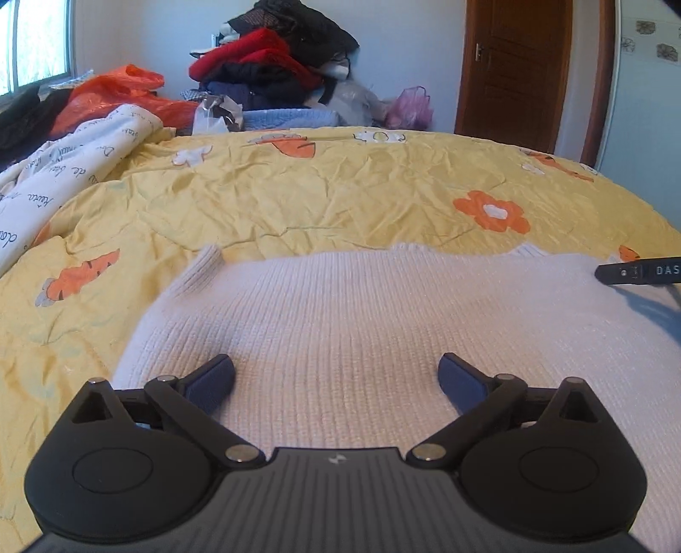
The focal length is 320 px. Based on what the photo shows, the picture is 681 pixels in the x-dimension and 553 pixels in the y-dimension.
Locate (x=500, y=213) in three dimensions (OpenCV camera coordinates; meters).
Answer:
(0.188, -0.079, 0.327)

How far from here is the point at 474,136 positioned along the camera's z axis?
6.600 ft

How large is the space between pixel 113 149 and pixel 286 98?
1201mm

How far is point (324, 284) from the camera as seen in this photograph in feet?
0.626

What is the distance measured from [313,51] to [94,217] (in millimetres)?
1640

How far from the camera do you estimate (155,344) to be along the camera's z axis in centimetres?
12.5

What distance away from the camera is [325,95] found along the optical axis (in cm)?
155.3

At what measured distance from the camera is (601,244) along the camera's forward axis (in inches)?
11.49

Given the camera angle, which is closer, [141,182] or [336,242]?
[336,242]

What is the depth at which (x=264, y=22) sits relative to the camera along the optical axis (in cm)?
123.3

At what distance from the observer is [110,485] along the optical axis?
0.131ft

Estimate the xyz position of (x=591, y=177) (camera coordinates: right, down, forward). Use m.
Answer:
(0.585, -0.243, 0.529)

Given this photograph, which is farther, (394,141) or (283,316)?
(394,141)

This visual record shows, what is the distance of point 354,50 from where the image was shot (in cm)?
173.0

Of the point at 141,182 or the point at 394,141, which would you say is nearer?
the point at 141,182

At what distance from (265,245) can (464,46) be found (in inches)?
92.26

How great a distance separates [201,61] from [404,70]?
1330 mm

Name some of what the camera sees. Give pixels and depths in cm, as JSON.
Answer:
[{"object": "pale pink ribbed knit sweater", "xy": [366, 323], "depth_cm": 16.0}]
